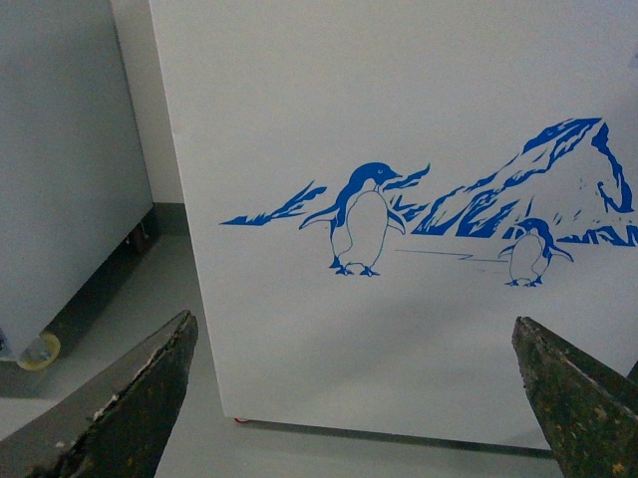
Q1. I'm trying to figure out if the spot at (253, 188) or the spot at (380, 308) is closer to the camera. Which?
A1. The spot at (253, 188).

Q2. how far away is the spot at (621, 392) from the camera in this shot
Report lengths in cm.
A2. ~7.1 cm.

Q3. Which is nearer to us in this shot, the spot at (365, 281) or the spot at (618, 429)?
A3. The spot at (618, 429).

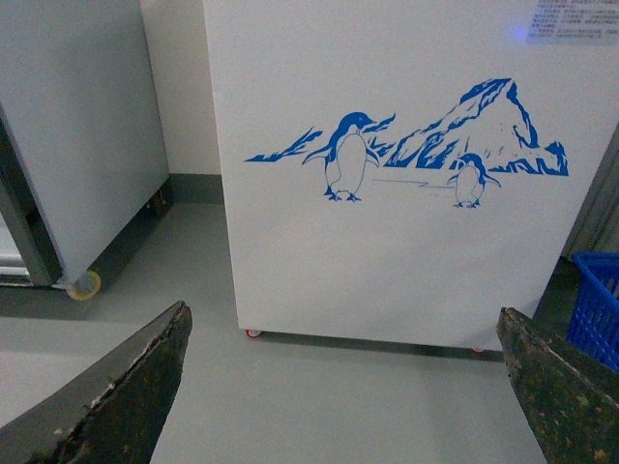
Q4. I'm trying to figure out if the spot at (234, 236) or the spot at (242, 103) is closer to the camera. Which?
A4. The spot at (242, 103).

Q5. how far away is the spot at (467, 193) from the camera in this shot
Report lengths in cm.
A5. ~49.8 cm.

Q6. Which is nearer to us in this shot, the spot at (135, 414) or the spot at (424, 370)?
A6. The spot at (135, 414).

